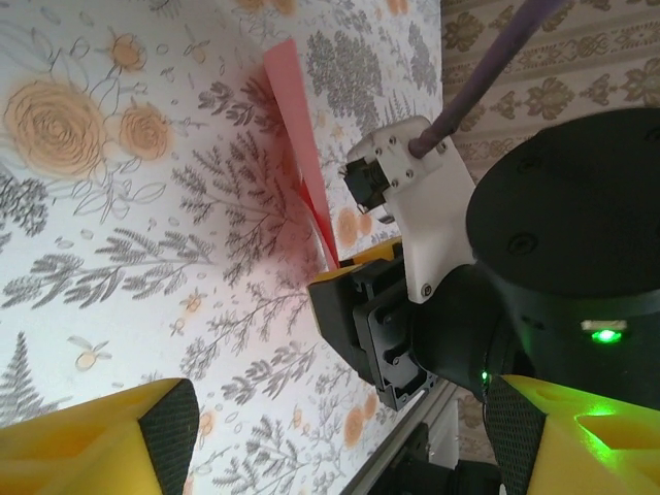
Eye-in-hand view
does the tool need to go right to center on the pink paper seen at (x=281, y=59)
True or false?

false

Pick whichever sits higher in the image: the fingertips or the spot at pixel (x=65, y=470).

the fingertips

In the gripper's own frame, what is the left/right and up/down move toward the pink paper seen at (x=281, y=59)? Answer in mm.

39 millimeters left; 69 millimeters up

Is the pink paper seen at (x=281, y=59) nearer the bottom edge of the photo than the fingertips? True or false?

false

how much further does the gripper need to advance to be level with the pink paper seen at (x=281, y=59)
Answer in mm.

236 millimeters

